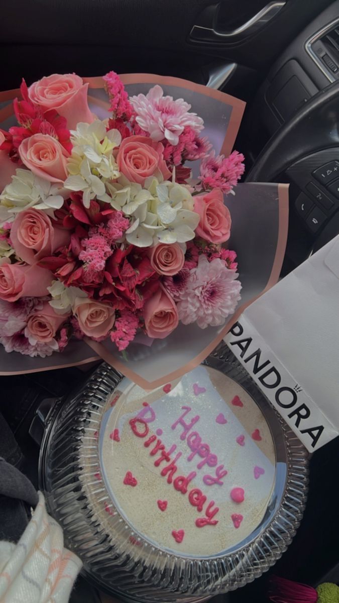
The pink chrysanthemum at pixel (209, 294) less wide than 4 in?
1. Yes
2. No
1
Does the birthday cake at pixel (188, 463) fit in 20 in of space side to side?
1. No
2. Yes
2
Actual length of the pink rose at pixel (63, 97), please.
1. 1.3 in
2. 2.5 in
2
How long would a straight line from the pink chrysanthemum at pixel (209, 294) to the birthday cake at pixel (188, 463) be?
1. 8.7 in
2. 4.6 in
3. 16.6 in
1
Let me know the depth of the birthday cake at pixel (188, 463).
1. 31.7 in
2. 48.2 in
1
